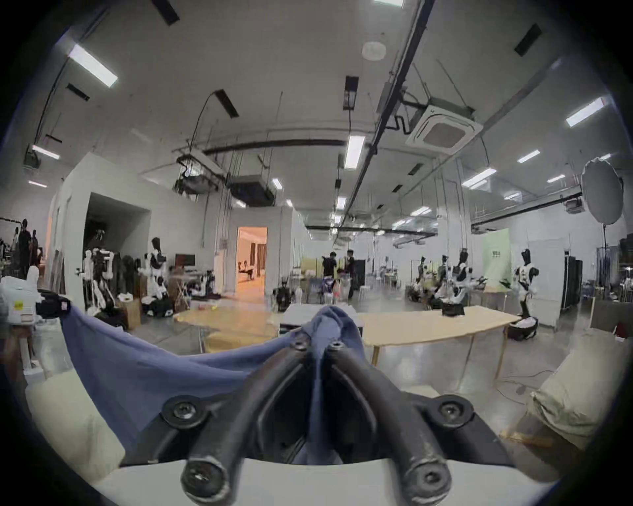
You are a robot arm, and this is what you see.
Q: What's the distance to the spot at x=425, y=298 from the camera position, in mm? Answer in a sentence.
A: The spot at x=425, y=298 sits 4822 millimeters from the camera.
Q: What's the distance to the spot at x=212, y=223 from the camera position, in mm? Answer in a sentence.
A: The spot at x=212, y=223 sits 5543 millimeters from the camera.
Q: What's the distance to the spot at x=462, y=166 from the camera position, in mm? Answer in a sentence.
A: The spot at x=462, y=166 sits 5081 millimeters from the camera.
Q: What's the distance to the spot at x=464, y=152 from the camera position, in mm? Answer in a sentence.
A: The spot at x=464, y=152 sits 4439 millimeters from the camera.
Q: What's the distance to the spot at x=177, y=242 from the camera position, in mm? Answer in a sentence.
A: The spot at x=177, y=242 sits 4569 millimeters from the camera.
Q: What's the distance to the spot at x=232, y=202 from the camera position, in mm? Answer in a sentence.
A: The spot at x=232, y=202 sits 6312 millimeters from the camera.
